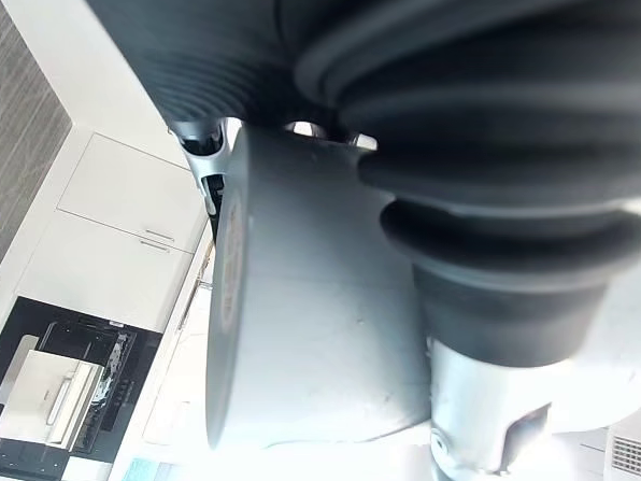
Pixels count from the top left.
> Find the real distance, not the image one, between the surface at (138, 26) and the surface at (632, 270). In cm, please.
13.3 centimetres
> What depth would a depth sensor at the camera report for the surface at (632, 270), in cm?
8.7 centimetres
> Tell me the distance between the camera and the surface at (330, 371). In cm, please.
7.3 centimetres
> Camera distance of the surface at (101, 16), in cm?
6.3 centimetres
> How far does the camera sit from the surface at (583, 100), in cm?
4.5 centimetres
> Depth of the surface at (343, 103) from the viewer, in cm?
6.3 centimetres
